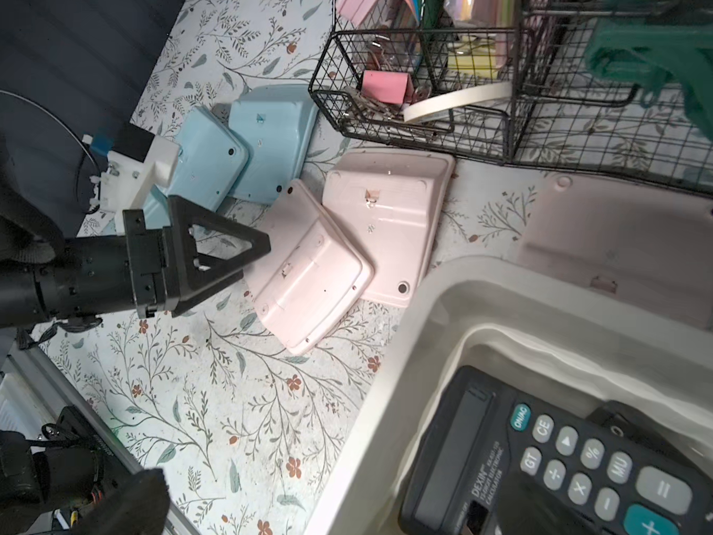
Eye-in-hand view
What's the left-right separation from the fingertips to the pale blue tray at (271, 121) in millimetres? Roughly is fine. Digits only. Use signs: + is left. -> +77
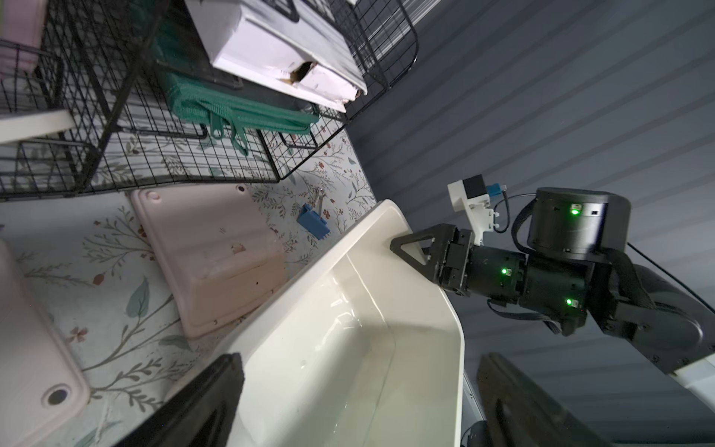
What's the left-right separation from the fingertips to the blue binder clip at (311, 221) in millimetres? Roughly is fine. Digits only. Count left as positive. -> +71
